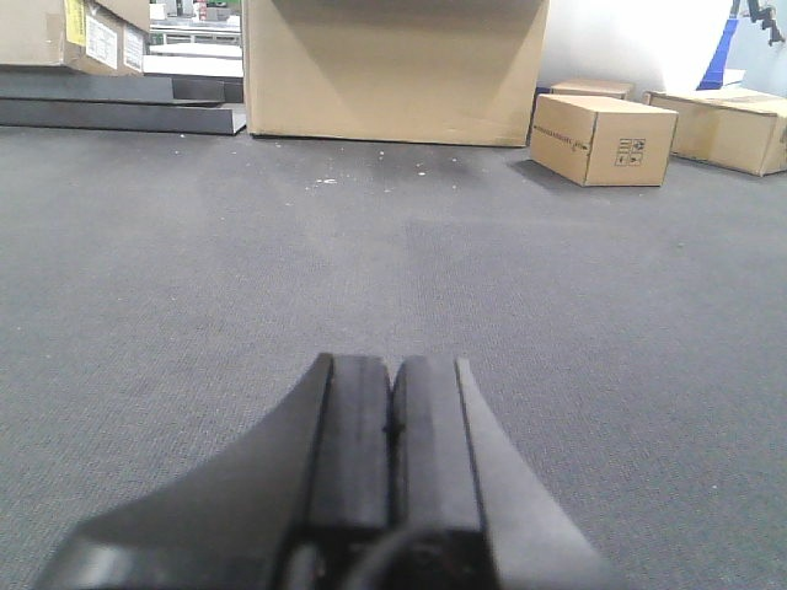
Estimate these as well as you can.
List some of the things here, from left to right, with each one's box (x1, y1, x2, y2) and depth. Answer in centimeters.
- large cardboard box: [0, 0, 150, 75]; 92.8 cm
- dark gray flat slab: [0, 128, 787, 590]; 44.2 cm
- dark gray flat slab: [0, 98, 246, 135]; 90.4 cm
- dark gray flat slab: [0, 71, 226, 104]; 88.9 cm
- large cardboard box: [243, 0, 548, 146]; 91.3 cm
- small cardboard box: [531, 95, 678, 186]; 75.1 cm
- small cardboard box: [551, 79, 635, 100]; 99.4 cm
- small cardboard box: [646, 88, 787, 176]; 88.2 cm

